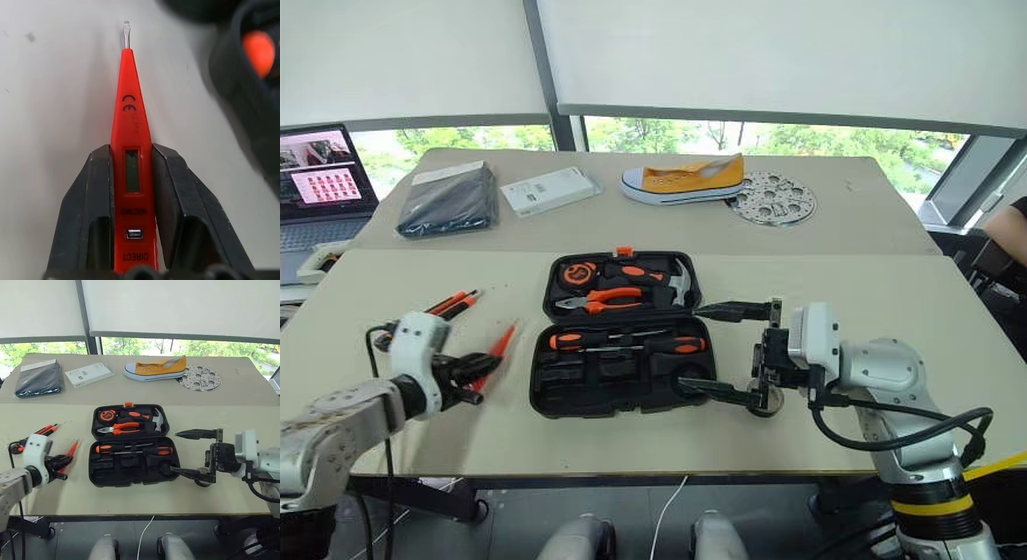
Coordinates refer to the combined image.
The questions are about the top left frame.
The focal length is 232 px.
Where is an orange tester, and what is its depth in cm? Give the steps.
Location: (130, 169)
Edge pixels: (110, 147), (151, 146)
Size in the image = sqrt((151 - 110)**2 + (147 - 146)**2) = 41 px
Physical size ~ 1.6 cm
Depth = focal length * physical size / size in the image = 232 * 1.6 / 41 = 9.1 cm
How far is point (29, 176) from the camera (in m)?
0.100
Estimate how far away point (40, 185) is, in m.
0.099
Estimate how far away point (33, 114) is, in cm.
10.8
